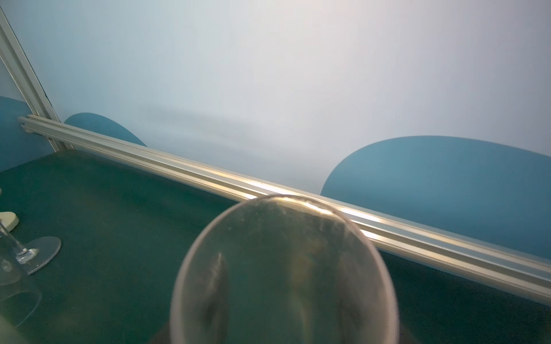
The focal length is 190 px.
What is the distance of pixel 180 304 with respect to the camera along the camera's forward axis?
0.203 ft

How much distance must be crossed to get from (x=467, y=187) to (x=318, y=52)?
246mm

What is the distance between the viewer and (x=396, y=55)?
0.700ft

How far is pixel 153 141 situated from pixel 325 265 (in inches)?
18.57

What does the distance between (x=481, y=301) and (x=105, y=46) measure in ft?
2.38

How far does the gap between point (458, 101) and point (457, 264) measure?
0.18 meters

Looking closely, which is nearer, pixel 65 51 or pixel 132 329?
pixel 132 329

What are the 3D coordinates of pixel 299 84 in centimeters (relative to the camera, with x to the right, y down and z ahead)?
(3.1, -9.4, 26.6)

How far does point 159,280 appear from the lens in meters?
0.27

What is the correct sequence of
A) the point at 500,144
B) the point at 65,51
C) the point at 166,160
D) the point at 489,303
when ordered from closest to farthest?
the point at 500,144, the point at 489,303, the point at 166,160, the point at 65,51

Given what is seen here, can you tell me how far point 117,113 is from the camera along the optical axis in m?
0.45

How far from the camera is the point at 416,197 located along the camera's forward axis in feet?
0.89

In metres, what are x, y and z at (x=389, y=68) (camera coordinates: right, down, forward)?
(0.129, -0.095, 0.221)

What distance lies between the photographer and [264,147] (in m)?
0.33

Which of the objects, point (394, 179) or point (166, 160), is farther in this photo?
point (166, 160)

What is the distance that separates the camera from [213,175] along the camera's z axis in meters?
0.34

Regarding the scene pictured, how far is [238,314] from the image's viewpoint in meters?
0.09
